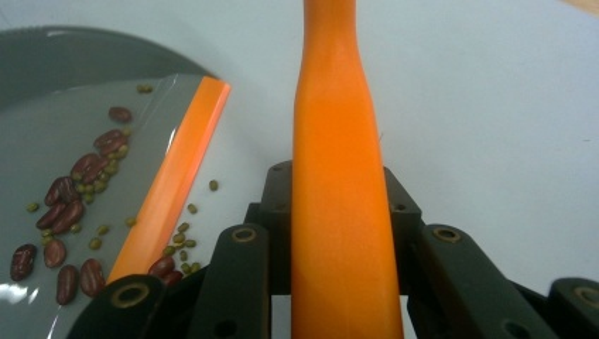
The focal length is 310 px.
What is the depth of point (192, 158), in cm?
15.7
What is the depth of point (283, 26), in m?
0.205
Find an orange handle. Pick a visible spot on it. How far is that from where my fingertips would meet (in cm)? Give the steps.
Where the fingertips would meet: at (323, 187), depth ≈ 11.2 cm
Orange handle: at (344, 276), depth ≈ 6.6 cm
Forward = object depth - fingertip depth = 6.6 - 11.2 = -4.6 cm
Right of the fingertips ≈ 0.1 cm
Down from the fingertips ≈ 1.6 cm
Total distance = sqrt(forward^2 + right^2 + down^2) = sqrt((-4.6)^2 + 0.1^2 + 1.6^2) = 4.9 cm
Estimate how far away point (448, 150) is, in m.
0.161
